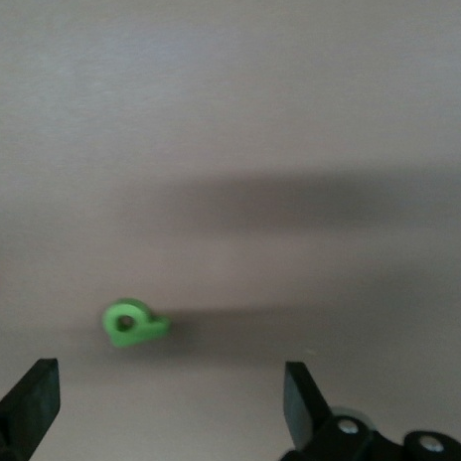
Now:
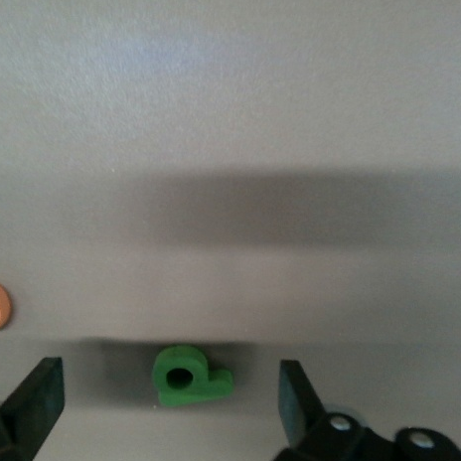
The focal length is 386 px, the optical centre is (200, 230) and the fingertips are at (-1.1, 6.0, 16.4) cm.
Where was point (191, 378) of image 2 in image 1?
[135, 323]
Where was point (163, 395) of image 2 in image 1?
[115, 338]
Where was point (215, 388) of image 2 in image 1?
[153, 330]
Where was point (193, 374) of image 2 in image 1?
[136, 319]
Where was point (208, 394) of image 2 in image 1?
[149, 335]
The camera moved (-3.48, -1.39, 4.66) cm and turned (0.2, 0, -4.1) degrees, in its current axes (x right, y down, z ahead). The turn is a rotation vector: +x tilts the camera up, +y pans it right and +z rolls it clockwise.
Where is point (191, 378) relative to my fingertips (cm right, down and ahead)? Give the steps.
In image 1: (135, 323)
Lens distortion: small
Without the rotation = (135, 323) rotated by (-0.2, 0, 4.1) degrees = (128, 320)
Disparity in x = 128 - 191 = -63 px
Pixels from centre = 128 - 200 = -72 px
Depth = (focal length * move right - pixels from centre * move ahead) / disparity = (386 * (-3.48) - (-72) * 4.66) / (-63) = (-1343.28 - (-335.52)) / (-63) = -1007.76 / (-63) = 16.0 cm
Right of the camera = (x - centre x) * depth / focal length = (191 - 200) * 16.0 / 386 = -0.4 cm
Down from the camera = (y - centre y) * depth / focal length = (378 - 230) * 16.0 / 386 = 6.1 cm
From the fingertips = (right, down, depth) - fingertips = (-0.4, 6.1, 16.0) - (-1.1, 6.0, 16.4) = (0.7, 0.1, -0.4) cm
Would closing now pinch that exact spot? yes
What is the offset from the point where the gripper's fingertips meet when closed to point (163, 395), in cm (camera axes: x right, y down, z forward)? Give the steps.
In image 1: (115, 338)
Lens distortion: small
Without the rotation = (115, 338) rotated by (-0.2, 0, 4.1) degrees = (107, 333)
Disparity in y = 333 - 395 = -62 px
Pixels from centre = 333 - 230 = 103 px
Depth = (focal length * move down - pixels from centre * move ahead) / disparity = (386 * (-1.39) - 103 * 4.66) / (-62) = (-536.54 - 479.98) / (-62) = -1016.52 / (-62) = 16.4 cm
Right of the camera = (x - centre x) * depth / focal length = (163 - 200) * 16.4 / 386 = -1.6 cm
Down from the camera = (y - centre y) * depth / focal length = (395 - 230) * 16.4 / 386 = 7.0 cm
From the fingertips = (right, down, depth) - fingertips = (-1.6, 7.0, 16.4) - (-1.1, 6.0, 16.4) = (-0.5, 1.0, 0.0) cm
Would closing now pinch that exact spot? maybe
